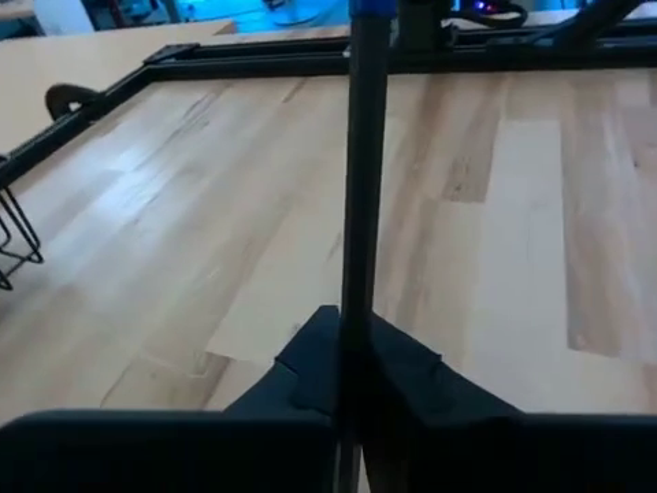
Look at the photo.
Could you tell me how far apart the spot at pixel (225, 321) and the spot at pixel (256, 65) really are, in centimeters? 39.6
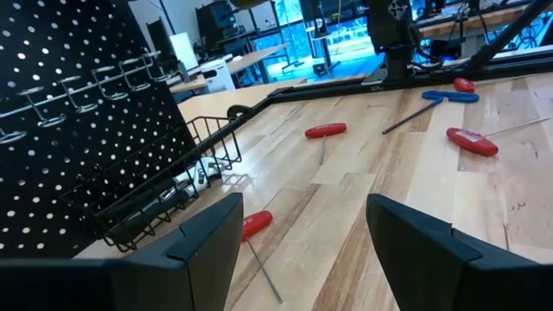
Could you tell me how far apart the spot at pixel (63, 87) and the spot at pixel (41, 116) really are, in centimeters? 4.6
